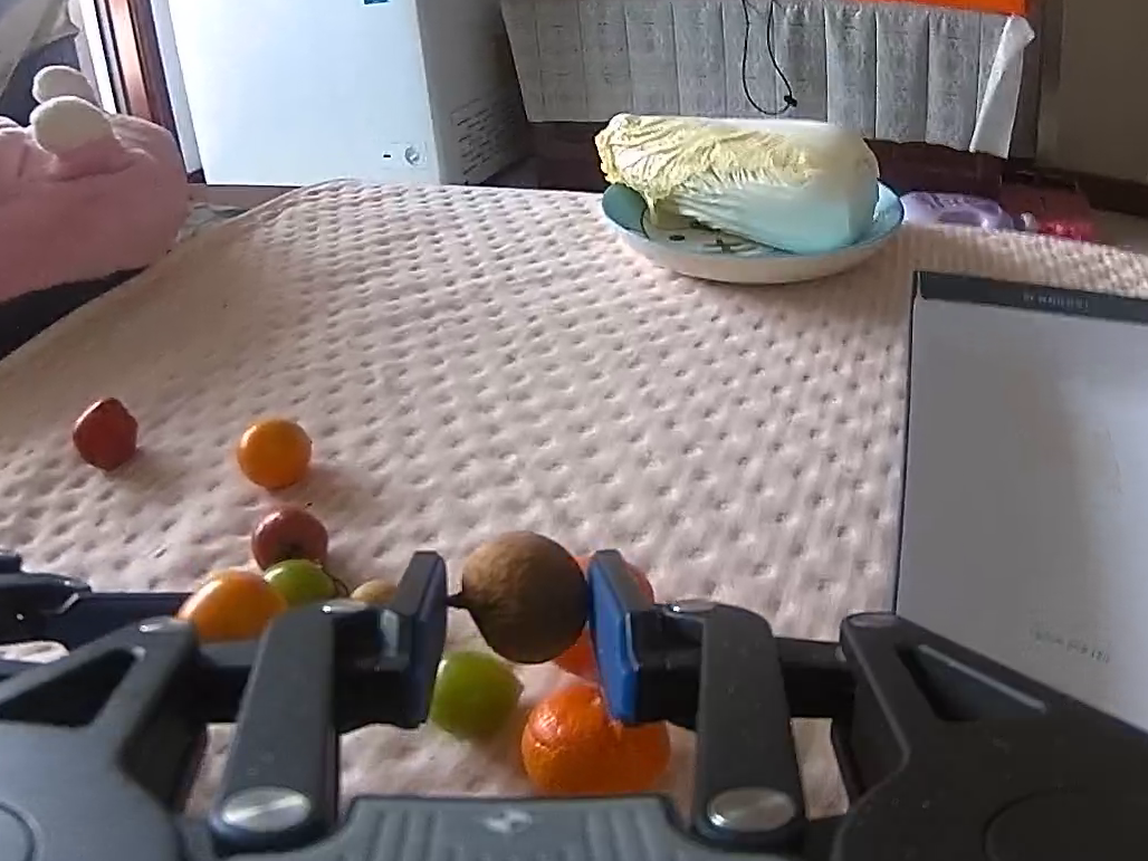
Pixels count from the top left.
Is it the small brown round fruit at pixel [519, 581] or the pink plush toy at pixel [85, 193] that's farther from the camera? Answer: the pink plush toy
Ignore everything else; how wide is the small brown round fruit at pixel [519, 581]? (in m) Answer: about 0.020 metres
